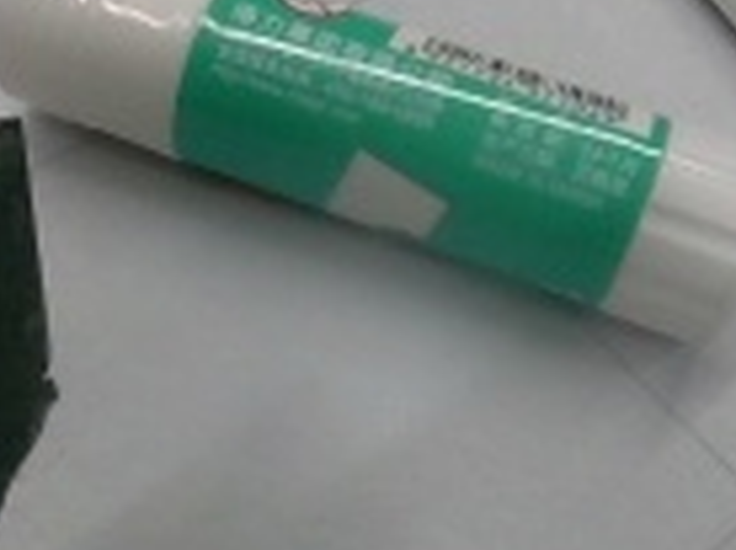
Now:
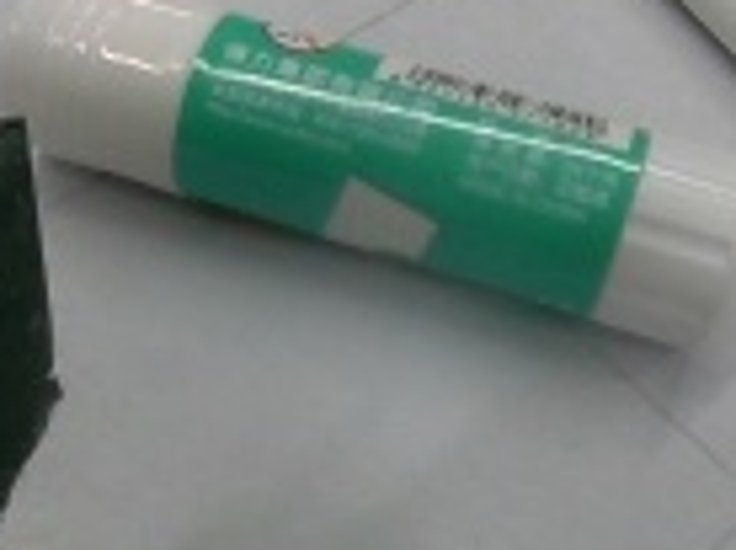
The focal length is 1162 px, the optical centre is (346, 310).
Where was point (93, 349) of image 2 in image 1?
[80, 315]
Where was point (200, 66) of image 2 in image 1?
[206, 24]
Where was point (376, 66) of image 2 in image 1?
[390, 36]
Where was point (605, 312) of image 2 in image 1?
[614, 303]
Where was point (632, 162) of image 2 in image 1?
[652, 148]
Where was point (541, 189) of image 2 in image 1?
[558, 173]
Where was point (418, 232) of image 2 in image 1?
[427, 211]
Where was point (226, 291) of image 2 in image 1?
[222, 261]
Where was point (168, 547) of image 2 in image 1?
[153, 527]
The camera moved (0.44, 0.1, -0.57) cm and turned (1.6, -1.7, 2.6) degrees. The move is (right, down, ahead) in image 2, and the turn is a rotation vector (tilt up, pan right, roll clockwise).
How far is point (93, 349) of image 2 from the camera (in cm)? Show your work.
Same point in image 1: (80, 315)
Lens distortion: small
Corrected for the turn = (80, 315) rotated by (-1.6, 1.7, -2.6) degrees = (117, 359)
Shift in x = 117 − 93 = 24 px
Pixels from centre = 117 − 346 = -229 px
Depth = (focal length × move right − pixels from centre × move ahead) / shift = (1162 × 0.44 − (-229) × (-0.57)) / 24 = (511.28 − 130.53) / 24 = 380.75 / 24 = 15.9 cm
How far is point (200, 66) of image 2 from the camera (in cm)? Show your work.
Same point in image 1: (206, 24)
Lens distortion: small
Corrected for the turn = (206, 24) rotated by (-1.6, 1.7, -2.6) degrees = (230, 65)
Shift in x = 230 − 200 = 30 px
Pixels from centre = 230 − 346 = -116 px
Depth = (focal length × move right − pixels from centre × move ahead) / shift = (1162 × 0.44 − (-116) × (-0.57)) / 30 = (511.28 − 66.12) / 30 = 445.16 / 30 = 14.8 cm
